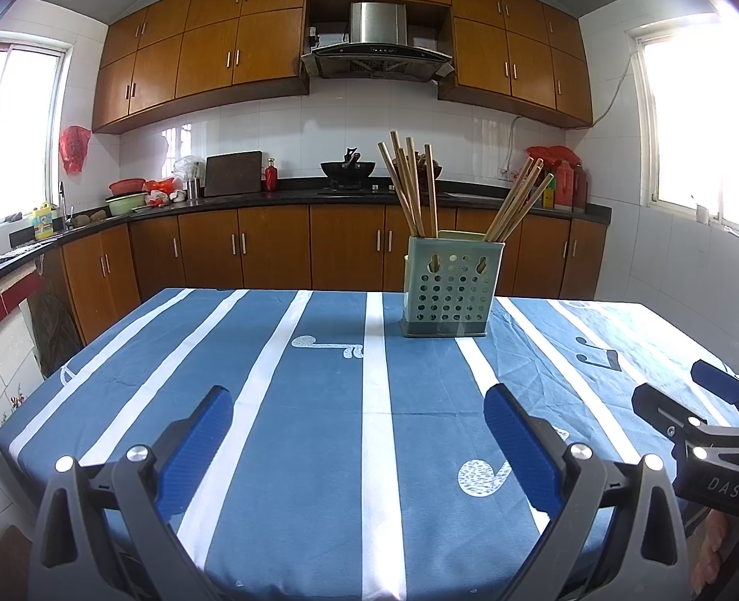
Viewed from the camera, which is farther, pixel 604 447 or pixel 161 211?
pixel 161 211

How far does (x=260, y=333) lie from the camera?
0.428 m

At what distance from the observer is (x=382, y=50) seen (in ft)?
4.167

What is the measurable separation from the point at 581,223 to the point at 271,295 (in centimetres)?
190.3

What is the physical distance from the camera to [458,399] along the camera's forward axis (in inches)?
12.04

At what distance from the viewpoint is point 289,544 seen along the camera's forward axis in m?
0.152

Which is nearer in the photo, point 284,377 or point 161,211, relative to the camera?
point 284,377

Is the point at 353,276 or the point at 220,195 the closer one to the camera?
the point at 353,276

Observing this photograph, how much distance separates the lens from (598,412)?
0.865 ft

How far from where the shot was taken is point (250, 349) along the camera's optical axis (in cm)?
38.3

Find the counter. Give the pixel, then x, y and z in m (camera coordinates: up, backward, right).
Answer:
(311, 428), at (-0.118, -0.262, -0.053)

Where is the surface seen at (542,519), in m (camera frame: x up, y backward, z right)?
(-0.167, -0.160, 0.135)

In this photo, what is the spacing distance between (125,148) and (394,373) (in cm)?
276.9

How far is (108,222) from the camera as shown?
47.06 inches

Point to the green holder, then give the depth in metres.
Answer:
(448, 291), 0.411 metres

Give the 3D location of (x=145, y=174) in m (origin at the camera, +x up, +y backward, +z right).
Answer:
(1.006, -1.785, -1.763)

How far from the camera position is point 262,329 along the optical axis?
43.9cm

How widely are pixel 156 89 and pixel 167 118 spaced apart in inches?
15.97

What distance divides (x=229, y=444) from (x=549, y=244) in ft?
6.237
